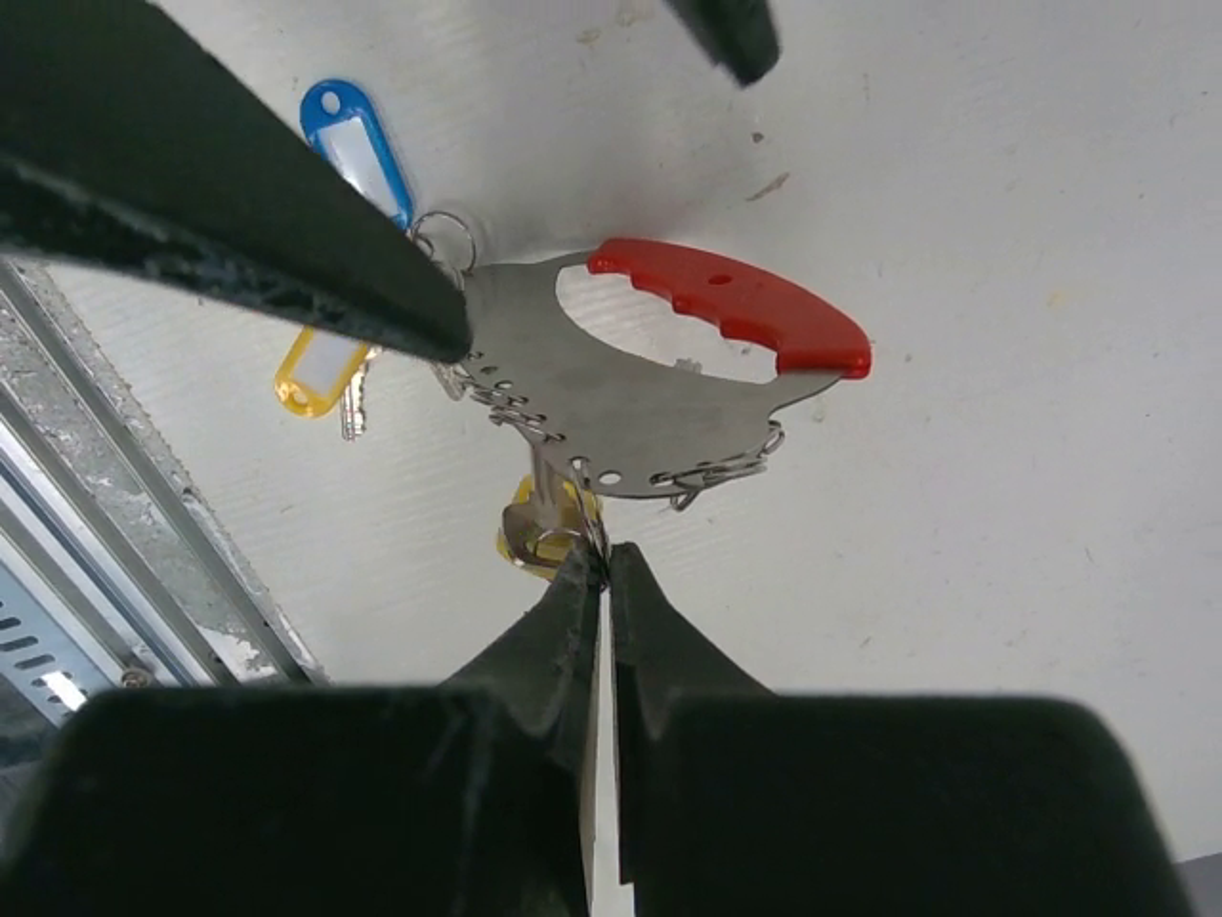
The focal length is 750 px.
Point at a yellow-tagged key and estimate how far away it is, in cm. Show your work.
Position in the image: (325, 362)
Endpoints: (289, 354), (345, 387)
Size in pixels = sqrt((345 - 289)**2 + (387 - 354)**2) = 65 px
Real size ~ 2.2 cm
Depth = focal length * real size / size in pixels = 750 * 2.2 / 65 = 25.4 cm
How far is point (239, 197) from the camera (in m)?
0.066
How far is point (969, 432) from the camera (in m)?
0.298
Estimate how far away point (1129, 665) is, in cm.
37.6
